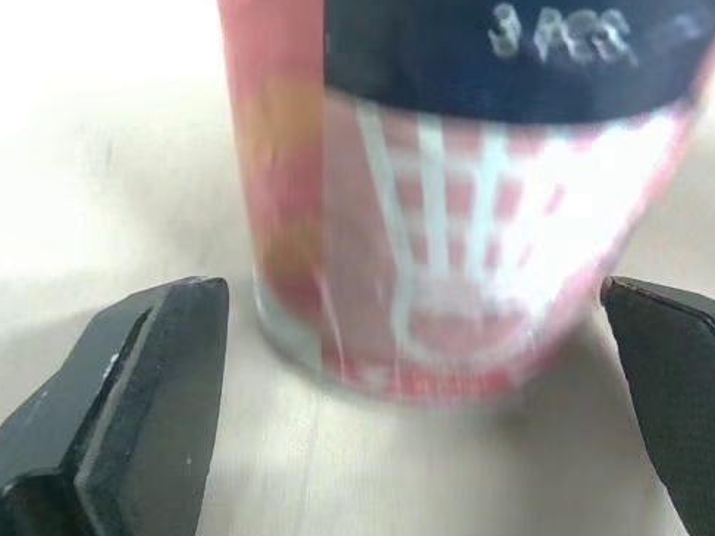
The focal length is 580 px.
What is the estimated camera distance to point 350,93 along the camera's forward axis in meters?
0.060

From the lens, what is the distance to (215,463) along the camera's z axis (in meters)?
0.095

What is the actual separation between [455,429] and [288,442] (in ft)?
0.093

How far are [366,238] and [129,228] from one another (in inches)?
2.86

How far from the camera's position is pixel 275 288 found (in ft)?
0.298

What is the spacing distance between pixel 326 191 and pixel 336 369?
3.5cm

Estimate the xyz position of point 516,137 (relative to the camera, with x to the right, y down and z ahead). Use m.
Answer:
(0.017, -0.014, 0.059)

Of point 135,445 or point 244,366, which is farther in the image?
point 244,366

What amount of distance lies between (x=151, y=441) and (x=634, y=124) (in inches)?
2.59

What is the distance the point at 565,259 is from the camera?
0.079 meters

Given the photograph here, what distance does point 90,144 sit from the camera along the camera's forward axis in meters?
0.141

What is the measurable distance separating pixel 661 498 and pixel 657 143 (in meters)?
0.057

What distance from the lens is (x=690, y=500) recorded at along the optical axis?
79 millimetres

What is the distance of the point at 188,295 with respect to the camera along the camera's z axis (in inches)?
3.08

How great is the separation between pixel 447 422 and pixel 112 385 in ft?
0.189

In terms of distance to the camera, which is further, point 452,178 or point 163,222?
point 163,222

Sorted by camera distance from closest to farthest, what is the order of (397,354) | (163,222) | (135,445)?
(135,445) → (397,354) → (163,222)

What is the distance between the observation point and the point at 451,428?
0.099 m

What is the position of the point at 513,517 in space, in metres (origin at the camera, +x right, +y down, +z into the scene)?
(0.024, 0.039, 0.091)

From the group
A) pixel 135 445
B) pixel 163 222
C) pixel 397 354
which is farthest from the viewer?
pixel 163 222

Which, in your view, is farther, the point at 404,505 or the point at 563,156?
the point at 404,505

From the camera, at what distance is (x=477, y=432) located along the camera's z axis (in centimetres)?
9.9

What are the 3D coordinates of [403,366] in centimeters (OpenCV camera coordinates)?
(0.7, 1.5, 8.7)
